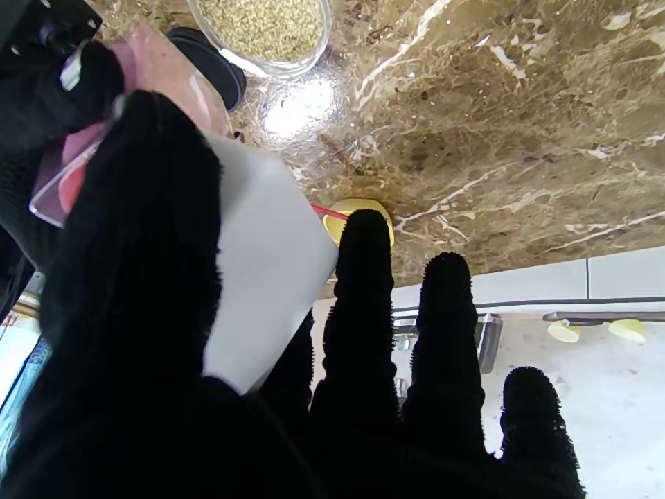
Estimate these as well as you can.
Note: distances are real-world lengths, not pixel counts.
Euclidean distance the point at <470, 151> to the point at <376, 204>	6 inches
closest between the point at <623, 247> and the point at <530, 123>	the point at <530, 123>
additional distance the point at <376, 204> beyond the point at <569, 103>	7 inches
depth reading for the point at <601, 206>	17 inches
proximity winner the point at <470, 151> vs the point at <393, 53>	the point at <393, 53>
